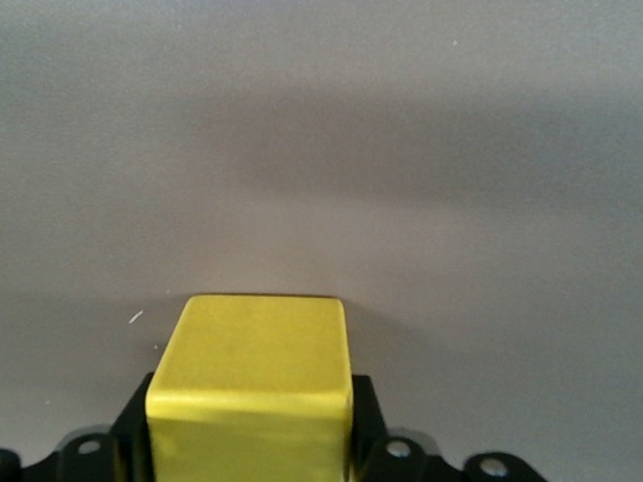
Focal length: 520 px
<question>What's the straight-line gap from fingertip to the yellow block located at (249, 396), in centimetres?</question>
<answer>4.4 centimetres in a straight line.</answer>
